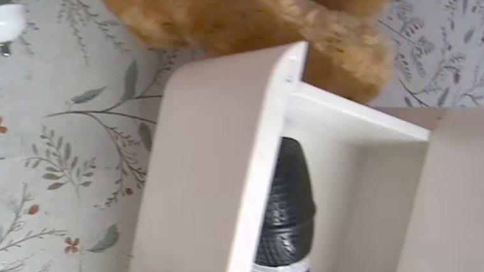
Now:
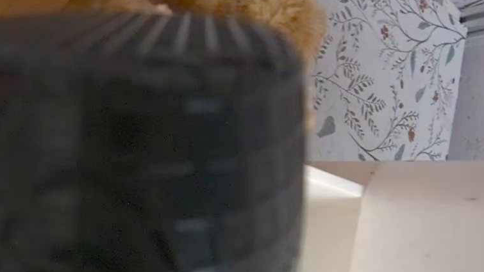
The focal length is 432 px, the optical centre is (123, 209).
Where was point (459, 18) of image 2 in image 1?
out of view
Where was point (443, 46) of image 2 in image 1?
out of view
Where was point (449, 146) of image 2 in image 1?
out of view
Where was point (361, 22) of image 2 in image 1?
out of view
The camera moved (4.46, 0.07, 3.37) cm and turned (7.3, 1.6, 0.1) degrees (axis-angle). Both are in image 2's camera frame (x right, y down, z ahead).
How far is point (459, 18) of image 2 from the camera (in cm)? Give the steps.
Same point in image 1: out of view, so can't triangulate
Estimated depth ≈ 52.4 cm
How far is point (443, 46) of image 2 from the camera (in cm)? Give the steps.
Same point in image 1: out of view, so can't triangulate
Estimated depth ≈ 50.8 cm
